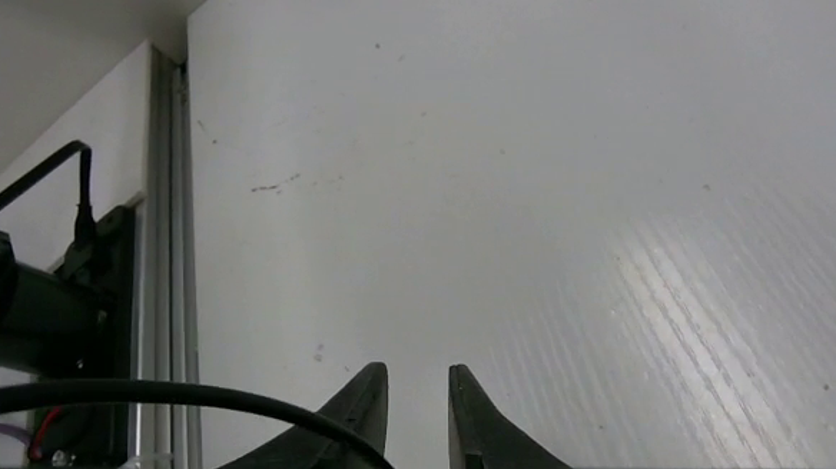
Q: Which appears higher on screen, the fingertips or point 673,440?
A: the fingertips
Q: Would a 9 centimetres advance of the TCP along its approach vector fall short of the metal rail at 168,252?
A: yes
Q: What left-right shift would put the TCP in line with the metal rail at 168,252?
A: left: 7.0 inches
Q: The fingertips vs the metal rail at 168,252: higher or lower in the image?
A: lower
